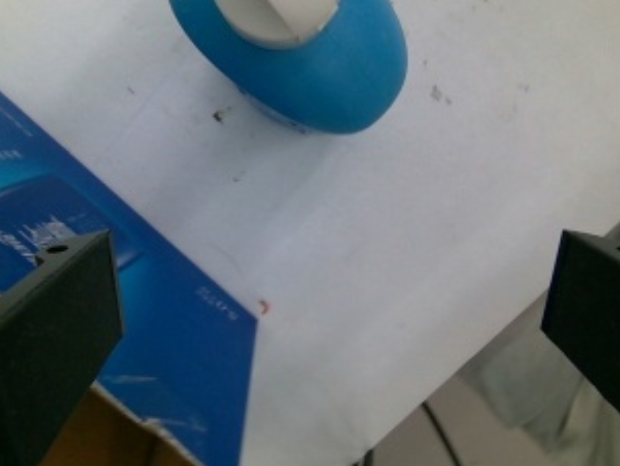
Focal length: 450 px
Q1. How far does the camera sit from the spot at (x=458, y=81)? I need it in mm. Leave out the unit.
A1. 297

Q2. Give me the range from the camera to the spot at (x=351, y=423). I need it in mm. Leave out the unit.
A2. 347

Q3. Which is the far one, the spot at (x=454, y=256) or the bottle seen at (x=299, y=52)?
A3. spot at (x=454, y=256)

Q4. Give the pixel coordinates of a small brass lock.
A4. not visible

